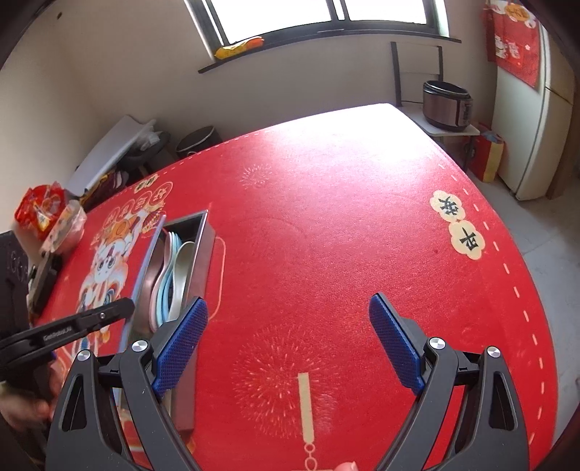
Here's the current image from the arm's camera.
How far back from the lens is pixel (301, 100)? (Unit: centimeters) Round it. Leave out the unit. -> 105
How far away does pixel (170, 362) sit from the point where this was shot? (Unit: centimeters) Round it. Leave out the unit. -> 7
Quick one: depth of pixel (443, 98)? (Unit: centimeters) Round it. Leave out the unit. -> 67
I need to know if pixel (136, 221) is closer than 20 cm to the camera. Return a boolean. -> False
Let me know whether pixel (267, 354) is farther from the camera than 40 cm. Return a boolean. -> False
